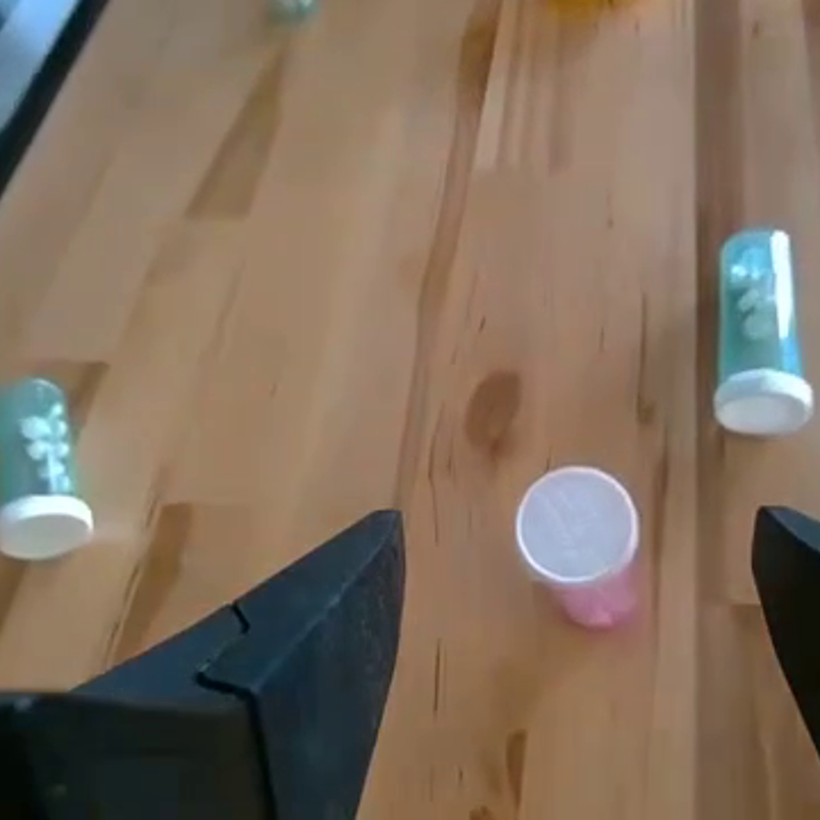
1. Relative to the white cap at 42,522, is a rightward gripper move in the camera view a move away from or toward it?
Away from.
2. Which direction, left or right as seen in the image, should the white cap at 42,522 be nudged to get it closer to the pale teal medicine bottle at 766,395?
Right.
3. If the robot must leave behind whichever item appears nearer the bottom of the photo, which of the pale teal medicine bottle at 766,395 or the white cap at 42,522 does it take?
The pale teal medicine bottle.
4. Which sideways error, right or left from the camera's view, does the pale teal medicine bottle at 766,395 have when the gripper is the reference?
Right.
